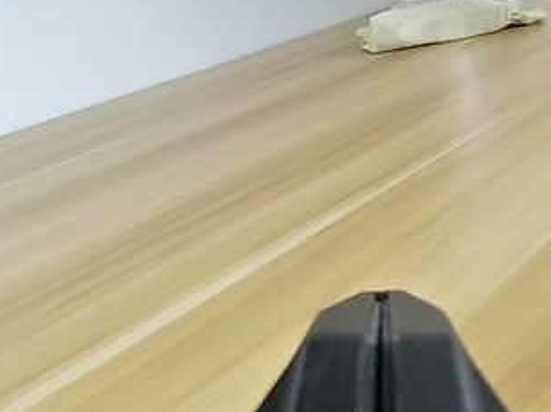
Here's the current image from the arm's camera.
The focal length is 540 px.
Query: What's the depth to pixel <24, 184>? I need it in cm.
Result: About 51.4 cm.
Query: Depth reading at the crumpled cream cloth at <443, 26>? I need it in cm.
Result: About 66.2 cm.
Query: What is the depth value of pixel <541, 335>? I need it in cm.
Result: About 20.1 cm.
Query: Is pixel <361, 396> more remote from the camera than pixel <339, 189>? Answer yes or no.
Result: No.
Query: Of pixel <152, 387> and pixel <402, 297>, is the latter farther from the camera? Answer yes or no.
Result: No.
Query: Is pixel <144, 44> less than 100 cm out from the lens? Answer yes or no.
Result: Yes.
